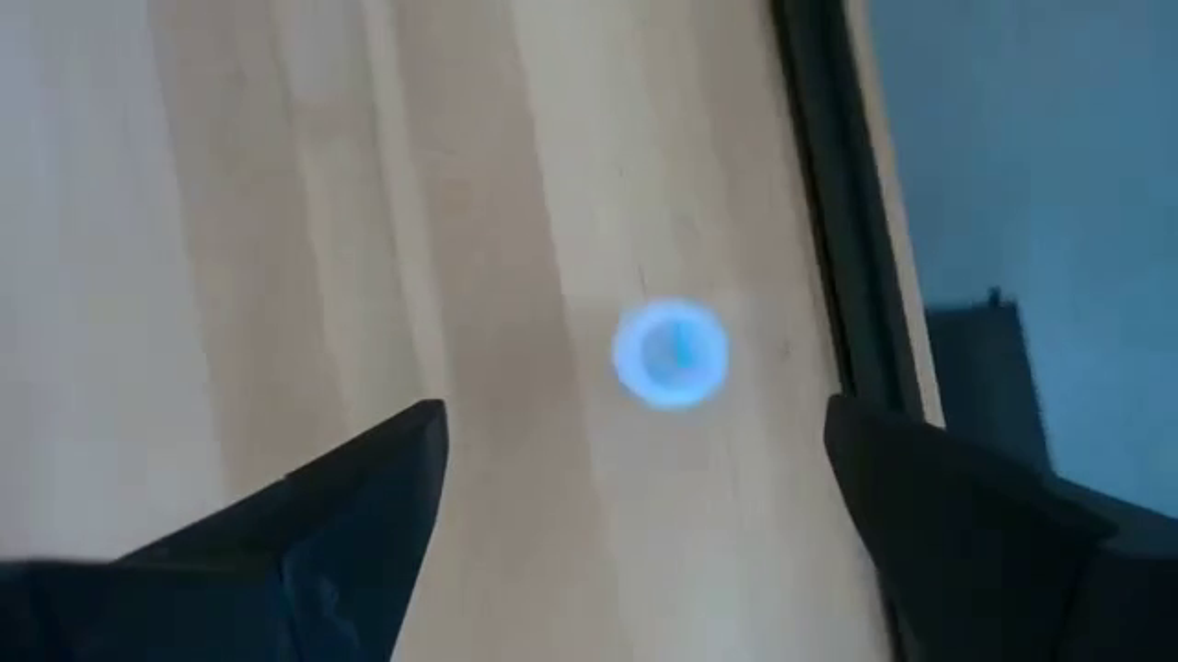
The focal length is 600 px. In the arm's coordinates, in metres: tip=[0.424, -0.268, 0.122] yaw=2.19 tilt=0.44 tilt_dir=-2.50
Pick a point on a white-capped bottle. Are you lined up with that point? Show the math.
White-capped bottle: at (672, 355)
Spot straight below the gripper: (618, 402)
Gap right in the picture ≈ 0.012 m
Gap up in the picture ≈ 0.016 m
Picture right, in the arm's axes = (cos(yaw), sin(yaw)) = (cos(2.19), sin(2.19)) = (-0.580, 0.814)
Picture up, in the arm's axes = (-sin(yaw), cos(yaw)) = (-0.814, -0.580)
Move = gap right · picture right + gap up · picture up = 0.012 · (-0.580, 0.814) + 0.016 · (-0.814, -0.580) = (-0.020, 0.000) m
Goal = tip + move = (0.424, -0.268) + (-0.020, 0.000) = (0.404, -0.268) m
Length of the move = √((-0.020)² + 0.000²) = 0.02000 m
Lined up (within 0.02 m)? 0.02000 ≥ 0.02, so no
